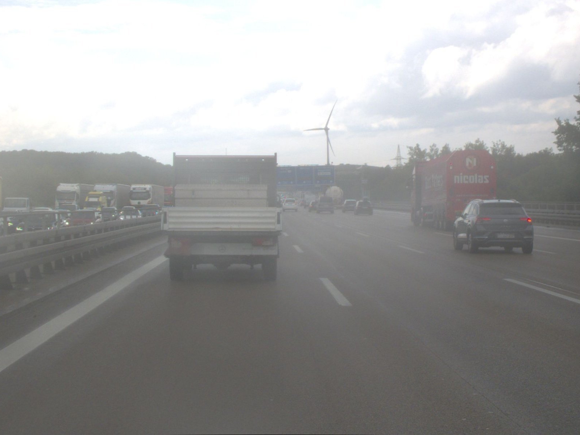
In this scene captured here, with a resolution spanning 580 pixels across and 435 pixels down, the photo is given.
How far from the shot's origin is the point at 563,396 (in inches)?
387

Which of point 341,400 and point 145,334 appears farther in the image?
point 145,334

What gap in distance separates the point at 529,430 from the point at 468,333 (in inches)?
234

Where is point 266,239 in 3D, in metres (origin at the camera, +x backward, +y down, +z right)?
(-20.07, 0.35, -0.37)

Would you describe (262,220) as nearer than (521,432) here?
No

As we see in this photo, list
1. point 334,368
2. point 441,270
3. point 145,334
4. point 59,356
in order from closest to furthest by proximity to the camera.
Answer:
point 334,368, point 59,356, point 145,334, point 441,270

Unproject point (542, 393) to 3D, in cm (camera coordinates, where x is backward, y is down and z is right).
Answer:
(-991, 139, 200)

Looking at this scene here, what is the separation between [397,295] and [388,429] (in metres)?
11.5

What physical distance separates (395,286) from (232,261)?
123 inches

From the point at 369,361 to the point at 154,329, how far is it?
3642 mm

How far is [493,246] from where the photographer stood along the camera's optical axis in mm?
33879

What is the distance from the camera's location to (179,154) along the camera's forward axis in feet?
73.8

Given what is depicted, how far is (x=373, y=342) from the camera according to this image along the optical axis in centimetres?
1319

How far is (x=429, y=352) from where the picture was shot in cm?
1242

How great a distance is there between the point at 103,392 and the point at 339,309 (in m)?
7.82

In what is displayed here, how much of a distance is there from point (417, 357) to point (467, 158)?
162 ft

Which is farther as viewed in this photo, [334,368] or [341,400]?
[334,368]

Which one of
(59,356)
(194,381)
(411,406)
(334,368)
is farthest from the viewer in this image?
(59,356)

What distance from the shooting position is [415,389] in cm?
1013

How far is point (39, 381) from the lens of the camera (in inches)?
410

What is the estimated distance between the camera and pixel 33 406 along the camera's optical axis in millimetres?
9077

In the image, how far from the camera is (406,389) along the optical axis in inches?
395

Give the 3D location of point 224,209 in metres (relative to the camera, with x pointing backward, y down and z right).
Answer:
(-19.89, -0.13, -1.06)
